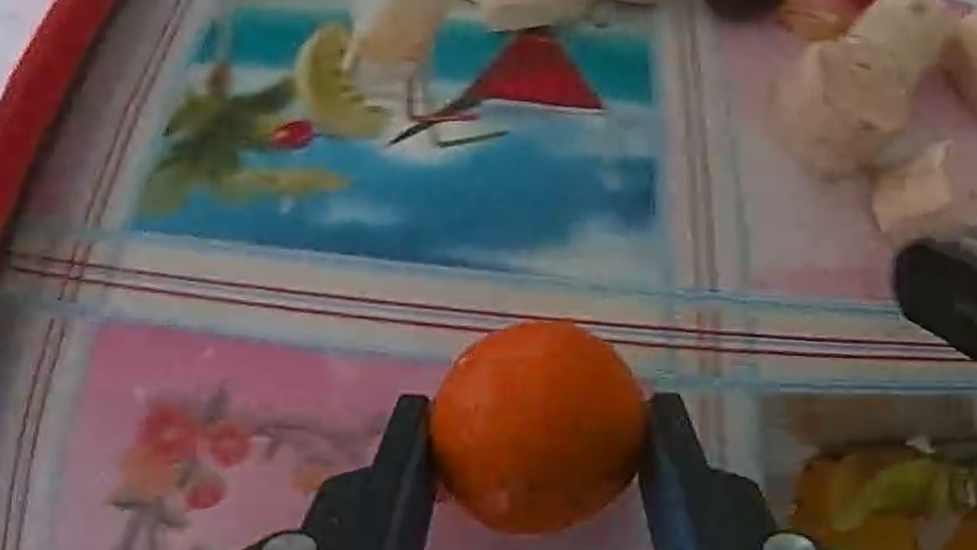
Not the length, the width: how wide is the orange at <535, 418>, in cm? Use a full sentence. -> For the orange at <535, 418>, the width is 3.4cm.
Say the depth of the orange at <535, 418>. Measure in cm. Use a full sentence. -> Relative to the camera, the orange at <535, 418> sits at a depth of 10.2cm.
